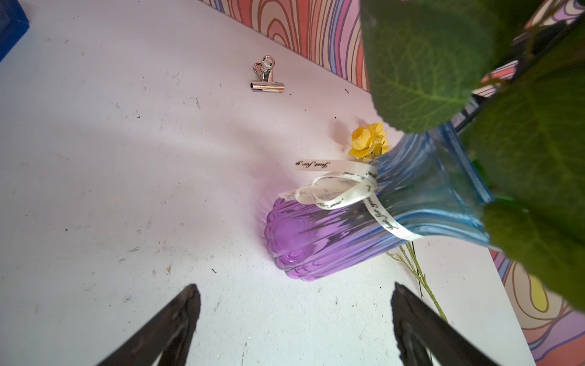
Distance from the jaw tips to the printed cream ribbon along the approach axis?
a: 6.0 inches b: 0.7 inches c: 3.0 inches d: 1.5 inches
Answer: c
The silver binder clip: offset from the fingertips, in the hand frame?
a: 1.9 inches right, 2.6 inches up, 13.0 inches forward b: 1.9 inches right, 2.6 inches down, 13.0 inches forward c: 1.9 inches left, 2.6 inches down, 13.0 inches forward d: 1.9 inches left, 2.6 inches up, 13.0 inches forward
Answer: d
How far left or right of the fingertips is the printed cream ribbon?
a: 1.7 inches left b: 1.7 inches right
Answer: b
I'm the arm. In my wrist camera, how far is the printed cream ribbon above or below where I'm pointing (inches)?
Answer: 0.5 inches up
